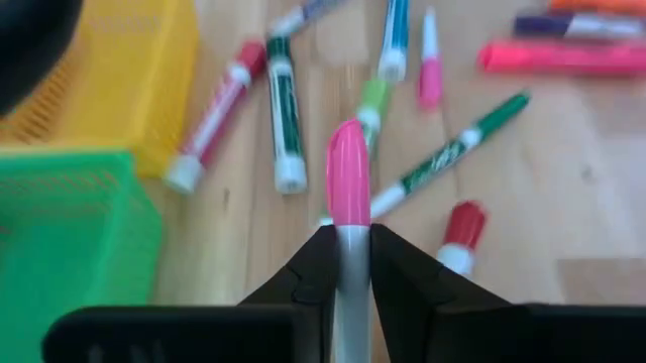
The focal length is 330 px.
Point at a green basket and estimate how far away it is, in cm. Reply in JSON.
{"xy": [82, 232], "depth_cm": 19.3}
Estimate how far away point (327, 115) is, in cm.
22.2
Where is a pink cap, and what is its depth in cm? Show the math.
Pixel: (348, 164)
Edges: (348, 121), (348, 225)
Size in the image = 225 - 121 = 104 px
Real size ≈ 3.3 cm
Distance from the camera = focal length · real size / size in the image = 330 · 3.3 / 104 = 10.5 cm
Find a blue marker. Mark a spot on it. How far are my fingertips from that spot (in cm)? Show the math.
Where the fingertips would meet: at (355, 241), depth ≈ 11.0 cm
Blue marker: at (391, 71), depth ≈ 22.4 cm
Ahead = object depth - fingertip depth = 22.4 - 11.0 = 11.4 cm
Right of the fingertips ≈ 3.5 cm
Down from the fingertips ≈ -9.7 cm
Distance = √(ahead² + right² + down²) = √(11.4² + 3.5² + (-9.7)²) = 15.4 cm
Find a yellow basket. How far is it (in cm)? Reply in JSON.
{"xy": [108, 100], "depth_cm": 23.8}
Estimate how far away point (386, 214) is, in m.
0.19
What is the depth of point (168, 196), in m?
0.20
